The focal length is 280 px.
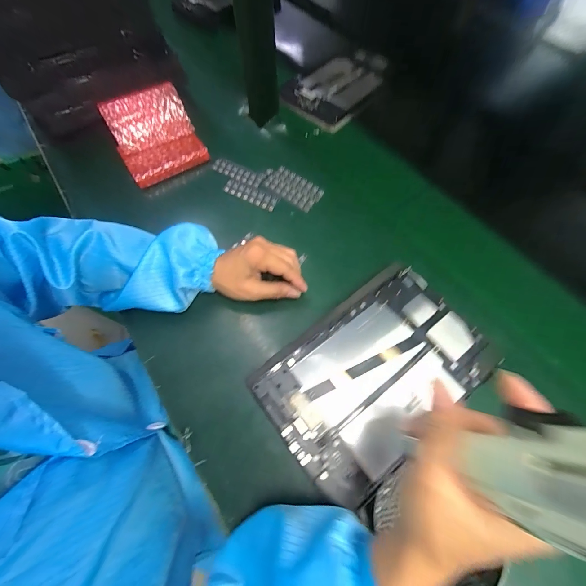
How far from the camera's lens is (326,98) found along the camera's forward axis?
547mm

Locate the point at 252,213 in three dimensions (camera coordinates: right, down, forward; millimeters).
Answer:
(-85, -165, 591)

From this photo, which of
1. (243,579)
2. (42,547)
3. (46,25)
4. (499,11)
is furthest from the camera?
(499,11)

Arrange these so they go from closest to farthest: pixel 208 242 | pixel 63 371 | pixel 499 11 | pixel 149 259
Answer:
pixel 63 371, pixel 149 259, pixel 208 242, pixel 499 11

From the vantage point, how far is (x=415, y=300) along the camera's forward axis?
340mm

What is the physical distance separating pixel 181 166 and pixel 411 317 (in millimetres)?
422

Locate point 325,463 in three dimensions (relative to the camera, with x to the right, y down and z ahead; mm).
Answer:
(31, 162, 271)

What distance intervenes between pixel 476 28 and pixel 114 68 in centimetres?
111.6

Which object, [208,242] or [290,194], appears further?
[290,194]

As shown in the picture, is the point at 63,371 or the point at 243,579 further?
the point at 63,371

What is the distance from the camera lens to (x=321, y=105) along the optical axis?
1.764 feet

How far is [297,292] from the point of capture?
13.82 inches

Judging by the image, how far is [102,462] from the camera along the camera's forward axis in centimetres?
24.5

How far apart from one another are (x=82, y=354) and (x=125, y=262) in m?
0.110

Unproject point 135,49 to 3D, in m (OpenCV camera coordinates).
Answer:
(-0.250, -0.387, 0.452)

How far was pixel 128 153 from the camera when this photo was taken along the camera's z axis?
46.4 cm

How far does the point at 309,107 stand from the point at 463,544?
62.6 centimetres

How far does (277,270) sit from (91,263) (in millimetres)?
224

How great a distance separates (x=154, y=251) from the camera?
0.331m

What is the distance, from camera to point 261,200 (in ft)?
1.476

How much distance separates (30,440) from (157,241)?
0.212 meters

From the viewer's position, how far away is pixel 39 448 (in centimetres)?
20.7

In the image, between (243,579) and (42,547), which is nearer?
(42,547)
